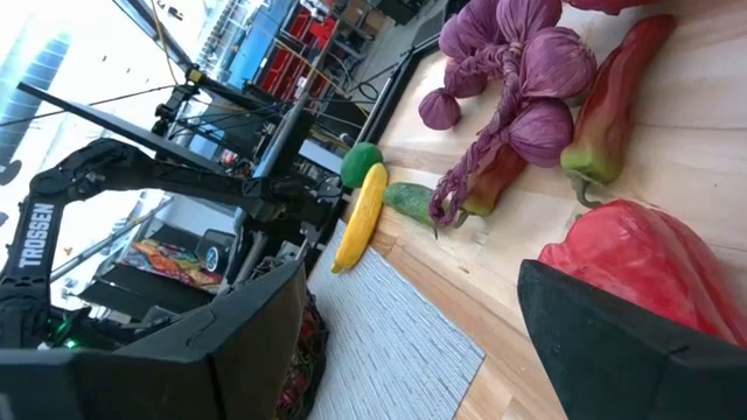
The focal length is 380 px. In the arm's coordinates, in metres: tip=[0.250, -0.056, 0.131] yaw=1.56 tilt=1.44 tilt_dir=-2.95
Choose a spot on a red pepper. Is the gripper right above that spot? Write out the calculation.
Red pepper: pixel (592, 158)
Spot straight below the gripper: (689, 413)
Error right in the image ≈ 0.044 m (as if seen from straight overhead; perspective puts the point's pixel left of the landing spot)
Error up in the image ≈ 0.124 m
Image right, in the arm's axes = (cos(yaw), sin(yaw)) = (cos(1.56), sin(1.56)) = (0.011, 1.000)
Image up, in the arm's axes = (-sin(yaw), cos(yaw)) = (-1.000, 0.011)
Move = error right * image right + error up * image up = 0.044 * (0.011, 1.000) + 0.124 * (-1.000, 0.011) = (-0.124, 0.045) m
Goal = tip + move = (0.250, -0.056) + (-0.124, 0.045) = (0.126, -0.011) m
Distance to move = sqrt((-0.124)^2 + 0.045^2) = 0.132 m
Lined up (within 0.02 m)? 0.132 >= 0.02, so no
